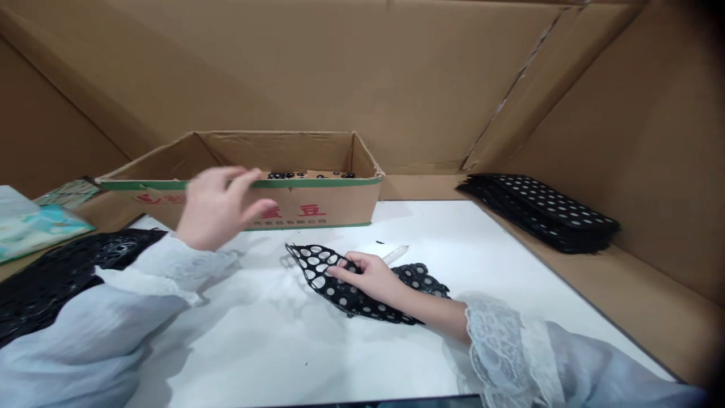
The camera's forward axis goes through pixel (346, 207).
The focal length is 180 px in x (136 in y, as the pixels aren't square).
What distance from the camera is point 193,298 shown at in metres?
0.199

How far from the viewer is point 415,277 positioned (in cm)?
28.9

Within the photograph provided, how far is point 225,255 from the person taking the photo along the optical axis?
0.214 m

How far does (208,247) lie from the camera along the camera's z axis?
0.673 feet

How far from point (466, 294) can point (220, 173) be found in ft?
1.294

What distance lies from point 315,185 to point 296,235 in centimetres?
16.9

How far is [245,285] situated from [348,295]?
165 mm

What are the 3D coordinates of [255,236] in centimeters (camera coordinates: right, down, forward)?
(-18.7, 8.0, 36.8)

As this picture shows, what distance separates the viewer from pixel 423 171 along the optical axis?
1.969ft

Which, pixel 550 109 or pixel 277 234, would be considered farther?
pixel 550 109

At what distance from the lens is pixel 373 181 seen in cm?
27.8

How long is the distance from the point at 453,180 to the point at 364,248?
45.8cm

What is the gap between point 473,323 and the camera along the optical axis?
0.642 feet

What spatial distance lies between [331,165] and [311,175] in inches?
3.35

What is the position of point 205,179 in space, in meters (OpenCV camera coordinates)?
(-0.167, -0.045, 0.212)

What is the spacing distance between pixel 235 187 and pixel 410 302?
27.8 centimetres

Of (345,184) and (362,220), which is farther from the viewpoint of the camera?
(362,220)

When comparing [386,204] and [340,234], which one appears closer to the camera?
[340,234]

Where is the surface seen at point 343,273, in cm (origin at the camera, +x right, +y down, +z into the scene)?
(-0.4, 11.6, 23.8)

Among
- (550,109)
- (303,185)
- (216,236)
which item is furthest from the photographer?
(550,109)

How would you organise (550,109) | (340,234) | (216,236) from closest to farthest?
(216,236)
(340,234)
(550,109)

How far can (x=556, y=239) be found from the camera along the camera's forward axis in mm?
331

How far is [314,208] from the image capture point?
31.6cm
